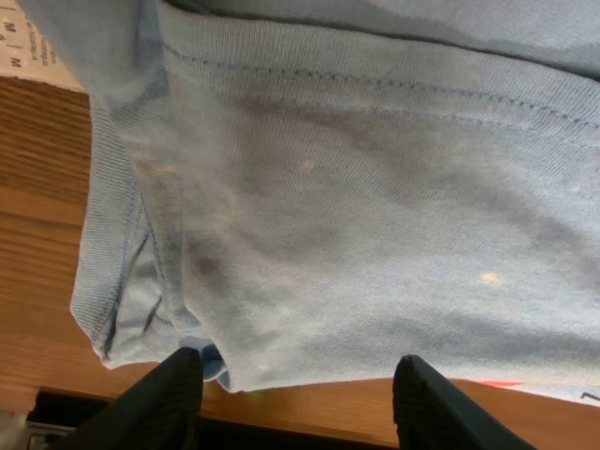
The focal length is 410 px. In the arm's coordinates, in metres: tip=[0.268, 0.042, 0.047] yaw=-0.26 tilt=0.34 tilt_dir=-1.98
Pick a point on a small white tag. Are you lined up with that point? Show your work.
Small white tag: pixel (23, 56)
Going straight down, the gripper lands at: (308, 215)
Gap right in the image ≈ -0.076 m
Gap up in the image ≈ 0.047 m
Image right, in the arm's axes = (cos(yaw), sin(yaw)) = (cos(-0.26), sin(-0.26)) = (0.966, -0.257)
Image up, in the arm's axes = (-sin(yaw), cos(yaw)) = (0.257, 0.966)
Move = gap right × image right + gap up × image up = -0.076 × (0.966, -0.257) + 0.047 × (0.257, 0.966) = (-0.061, 0.065) m
New position = tip + move = (0.268, 0.042) + (-0.061, 0.065) = (0.207, 0.107) m
Length of the move = √((-0.061)² + 0.065²) = 0.089 m
Lined up (within 0.02 m)? 0.089 ≥ 0.02, so no
